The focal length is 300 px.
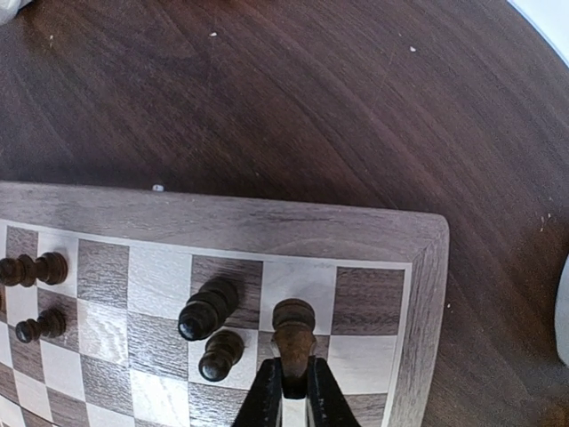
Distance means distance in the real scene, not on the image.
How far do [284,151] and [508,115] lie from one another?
0.153m

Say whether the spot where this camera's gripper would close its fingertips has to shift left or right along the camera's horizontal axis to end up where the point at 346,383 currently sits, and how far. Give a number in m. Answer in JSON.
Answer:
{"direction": "right", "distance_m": 0.024}

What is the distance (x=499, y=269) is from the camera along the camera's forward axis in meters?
0.148

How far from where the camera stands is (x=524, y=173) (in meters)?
0.154

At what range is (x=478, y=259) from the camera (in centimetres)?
14.9

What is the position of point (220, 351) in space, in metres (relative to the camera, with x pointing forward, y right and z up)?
(0.100, -0.025, -0.051)

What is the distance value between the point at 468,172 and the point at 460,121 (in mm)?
31

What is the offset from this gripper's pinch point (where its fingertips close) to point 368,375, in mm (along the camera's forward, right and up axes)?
(27, 34, -19)

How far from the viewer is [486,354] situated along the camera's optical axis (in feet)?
0.472

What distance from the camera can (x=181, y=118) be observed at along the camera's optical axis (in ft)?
0.501

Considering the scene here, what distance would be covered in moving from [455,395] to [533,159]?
0.528ft

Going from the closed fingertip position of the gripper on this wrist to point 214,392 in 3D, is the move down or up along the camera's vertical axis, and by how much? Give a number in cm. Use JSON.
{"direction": "down", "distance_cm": 2.7}

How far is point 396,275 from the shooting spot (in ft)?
0.405

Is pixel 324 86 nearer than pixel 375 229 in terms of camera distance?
No

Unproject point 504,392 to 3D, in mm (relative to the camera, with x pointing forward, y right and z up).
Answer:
(141, 145, -122)

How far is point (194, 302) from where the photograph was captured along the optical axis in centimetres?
8.9

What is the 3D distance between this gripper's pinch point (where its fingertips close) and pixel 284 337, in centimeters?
1.4

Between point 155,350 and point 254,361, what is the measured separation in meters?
0.046

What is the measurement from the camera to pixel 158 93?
0.154 meters

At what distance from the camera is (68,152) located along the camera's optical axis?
0.150 meters

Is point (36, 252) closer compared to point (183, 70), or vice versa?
point (36, 252)

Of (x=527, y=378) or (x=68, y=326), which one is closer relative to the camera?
(x=68, y=326)

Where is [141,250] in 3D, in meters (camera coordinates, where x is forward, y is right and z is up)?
(0.122, -0.065, -0.017)

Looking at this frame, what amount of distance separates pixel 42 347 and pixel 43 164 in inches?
4.47

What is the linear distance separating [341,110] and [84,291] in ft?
0.528
